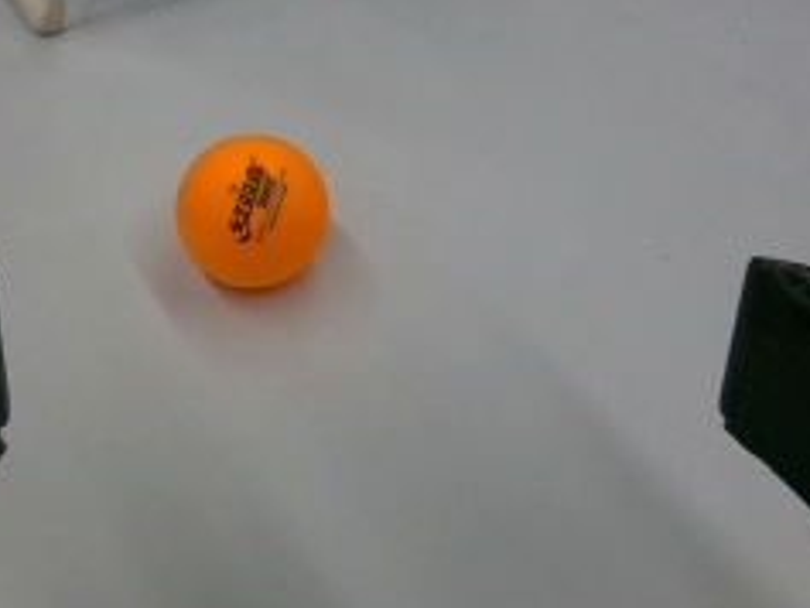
<question>narrower than 0.09 meters, the smooth orange ball?
A: No B: Yes</question>
<answer>B</answer>
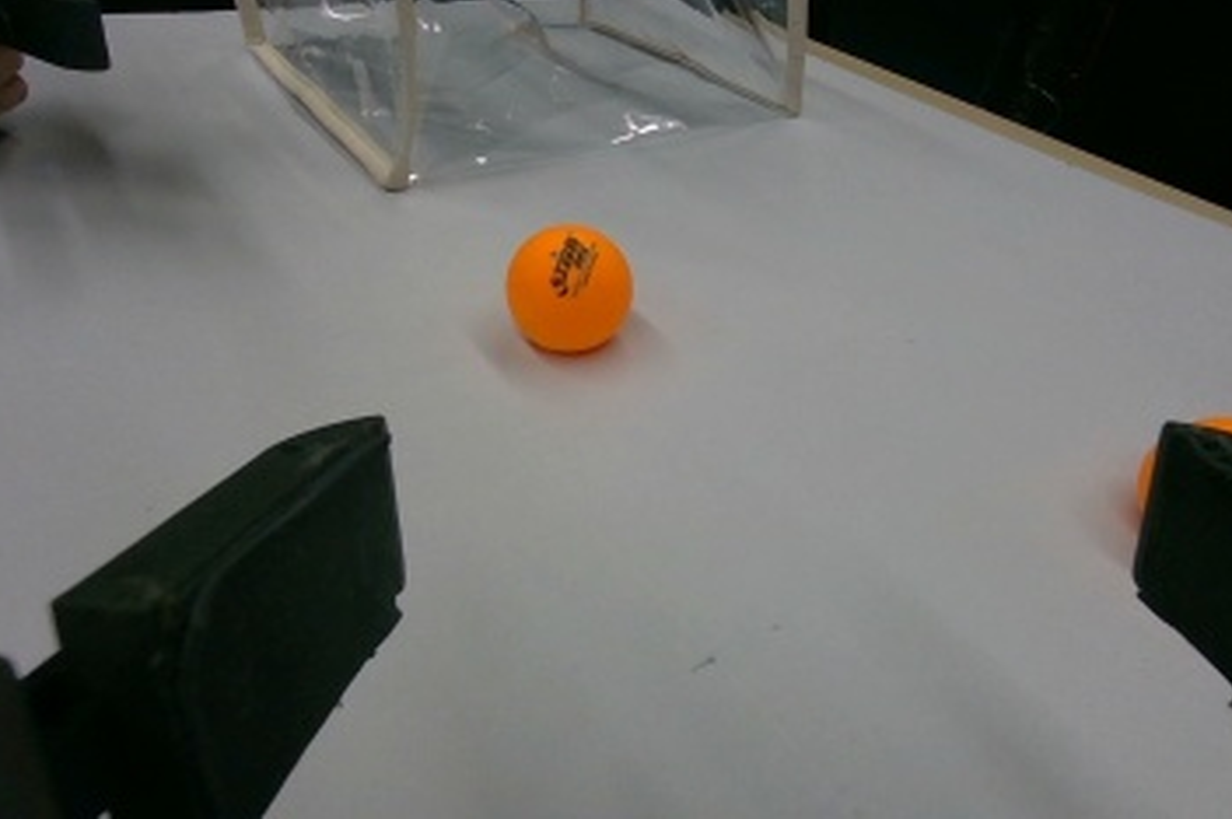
<question>narrower than 0.02 meters, the orange ball at column 565, row 271?
A: Yes B: No</question>
<answer>B</answer>
